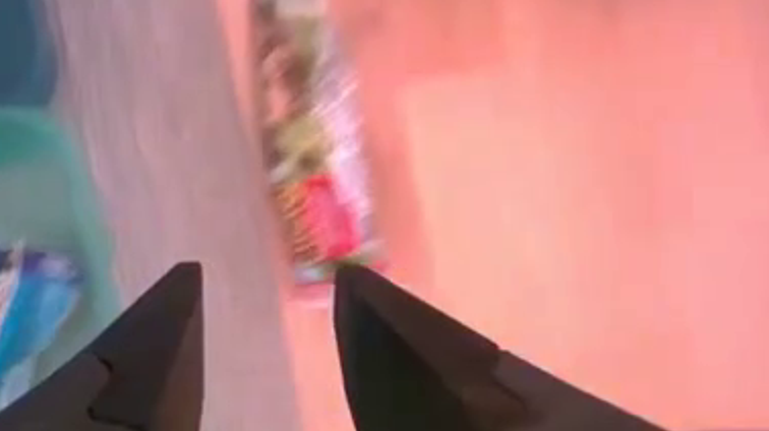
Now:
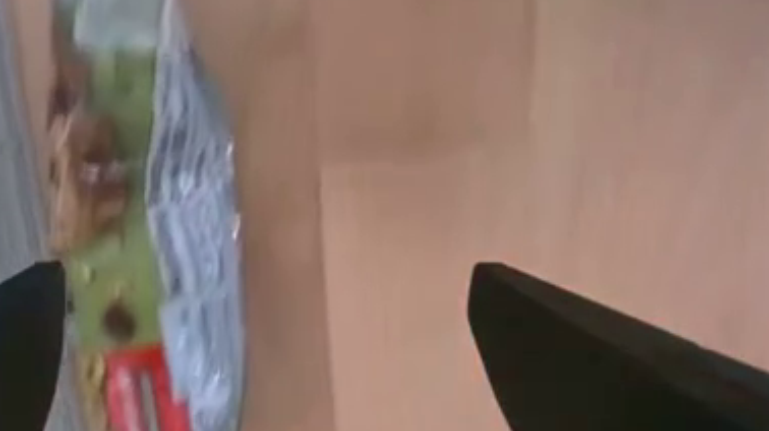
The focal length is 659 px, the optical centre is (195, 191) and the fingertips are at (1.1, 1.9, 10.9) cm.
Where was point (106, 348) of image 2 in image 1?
[301, 177]
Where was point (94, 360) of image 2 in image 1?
[293, 185]
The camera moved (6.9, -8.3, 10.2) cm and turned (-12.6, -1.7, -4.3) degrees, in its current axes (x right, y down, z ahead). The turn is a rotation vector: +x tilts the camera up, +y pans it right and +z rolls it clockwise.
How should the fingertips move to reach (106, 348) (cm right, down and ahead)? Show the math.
Same point in image 1: (301, 177)
Lens distortion: small
Corrected for the turn = (301, 177) rotated by (12.6, 1.7, 4.3) degrees = (331, 38)
Parallax in y = 38 - 348 = -310 px
Pixels from centre = 38 - 191 = -153 px
Depth = (focal length · move down - pixels from centre · move ahead) / parallax = (659 · (-8.3) - (-153) · 10.2) / (-310) = (-5469.7 - (-1560.6)) / (-310) = -3909.1 / (-310) = 12.6 cm
Right of the camera = (x - centre x) · depth / focal length = (106 - 195) · 12.6 / 659 = -1.7 cm
Down from the camera = (y - centre y) · depth / focal length = (348 - 191) · 12.6 / 659 = 3.0 cm
Offset = (right, down, depth) - fingertips = (-1.7, 3.0, 12.6) - (1.1, 1.9, 10.9) = (-2.8, 1.1, 1.7) cm
Between the fingers? maybe
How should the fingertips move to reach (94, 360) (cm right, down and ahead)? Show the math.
Same point in image 1: (293, 185)
Lens distortion: small
Corrected for the turn = (293, 185) rotated by (12.6, 1.7, 4.3) degrees = (322, 46)
Parallax in y = 46 - 360 = -314 px
Pixels from centre = 46 - 191 = -145 px
Depth = (focal length · move down - pixels from centre · move ahead) / parallax = (659 · (-8.3) - (-145) · 10.2) / (-314) = (-5469.7 - (-1479)) / (-314) = -3990.7 / (-314) = 12.7 cm
Right of the camera = (x - centre x) · depth / focal length = (94 - 195) · 12.7 / 659 = -1.9 cm
Down from the camera = (y - centre y) · depth / focal length = (360 - 191) · 12.7 / 659 = 3.3 cm
Offset = (right, down, depth) - fingertips = (-1.9, 3.3, 12.7) - (1.1, 1.9, 10.9) = (-3.0, 1.4, 1.8) cm
Between the fingers? no
